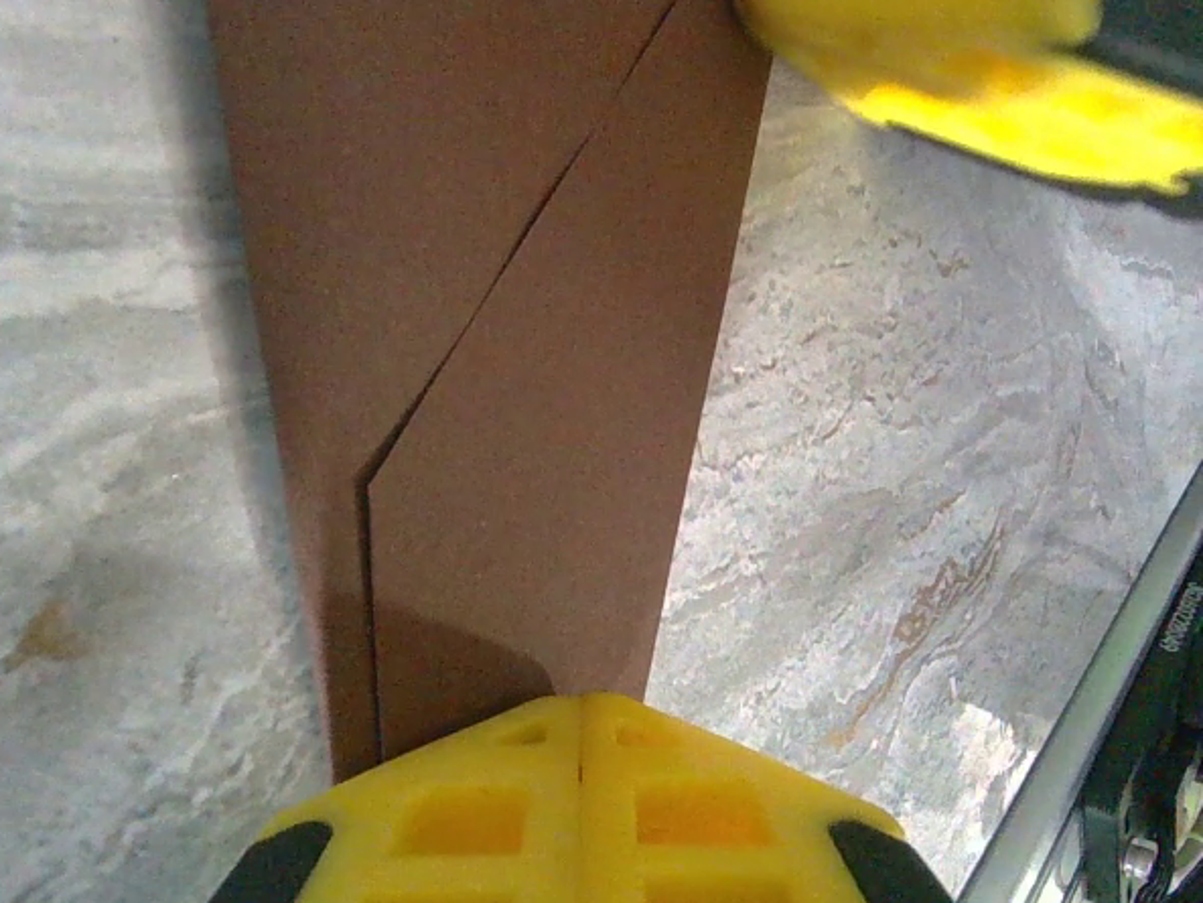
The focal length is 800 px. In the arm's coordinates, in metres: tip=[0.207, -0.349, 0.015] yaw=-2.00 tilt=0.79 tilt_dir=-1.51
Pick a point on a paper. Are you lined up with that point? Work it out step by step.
Paper: at (514, 360)
Spot straight below the gripper: (556, 733)
Error right in the image: about -0.009 m
Error up in the image: about 0.044 m
Image right, in the arm's axes = (cos(yaw), sin(yaw)) = (cos(-2.00), sin(-2.00)) = (-0.416, -0.909)
Image up, in the arm's axes = (-sin(yaw), cos(yaw)) = (0.909, -0.416)
Move = error right * image right + error up * image up = -0.009 * (-0.416, -0.909) + 0.044 * (0.909, -0.416) = (0.044, -0.010) m
New position = tip + move = (0.207, -0.349) + (0.044, -0.010) = (0.251, -0.359) m
Distance to move = sqrt(0.044^2 + (-0.010)^2) = 0.045 m
Lined up (within 0.02 m)? 0.045 >= 0.02, so no
